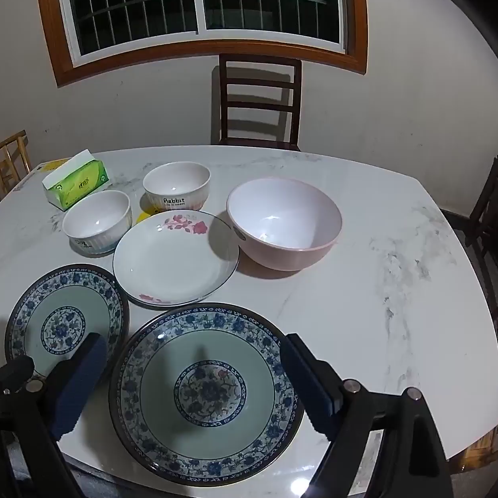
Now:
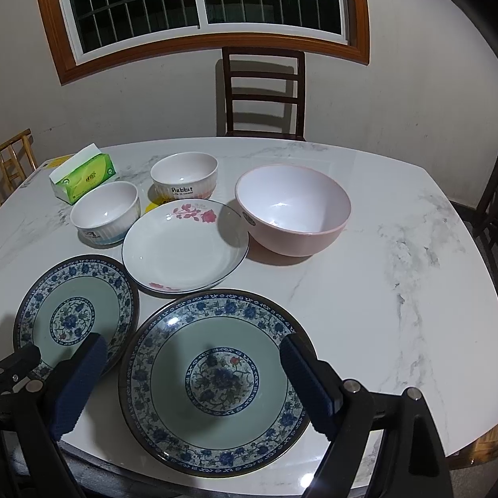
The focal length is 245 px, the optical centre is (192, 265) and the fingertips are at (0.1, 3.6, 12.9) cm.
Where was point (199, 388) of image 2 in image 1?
[187, 400]
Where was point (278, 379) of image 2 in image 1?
[265, 392]
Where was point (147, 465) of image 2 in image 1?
[138, 472]
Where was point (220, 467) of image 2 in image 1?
[207, 476]
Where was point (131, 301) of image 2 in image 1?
[121, 312]
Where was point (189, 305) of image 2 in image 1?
[178, 318]
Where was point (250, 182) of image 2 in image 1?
[242, 196]
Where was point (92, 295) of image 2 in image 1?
[82, 305]
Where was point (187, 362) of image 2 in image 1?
[176, 374]
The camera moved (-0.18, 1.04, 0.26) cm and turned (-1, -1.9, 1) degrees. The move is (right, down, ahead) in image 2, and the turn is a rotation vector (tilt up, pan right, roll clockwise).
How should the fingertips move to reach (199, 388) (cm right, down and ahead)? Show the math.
Match in image 1: (187, 400)
Lens distortion: too large to triangulate
Estimated depth ≈ 22.3 cm
Right of the camera ≈ 0.7 cm
Down from the camera ≈ 12.3 cm
From the fingertips = (right, down, depth) − fingertips = (0.7, 12.3, 22.3) − (0.1, 3.6, 12.9) = (0.6, 8.7, 9.4) cm
Is that point where the fingertips would close? no
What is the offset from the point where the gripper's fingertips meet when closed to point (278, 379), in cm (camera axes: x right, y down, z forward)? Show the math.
Match in image 1: (265, 392)
Lens distortion: too large to triangulate
Estimated depth ≈ 21.4 cm
Right of the camera ≈ 8.6 cm
Down from the camera ≈ 11.3 cm
From the fingertips = (right, down, depth) − fingertips = (8.6, 11.3, 21.4) − (0.1, 3.6, 12.9) = (8.5, 7.7, 8.5) cm
Is that point where the fingertips would close? no
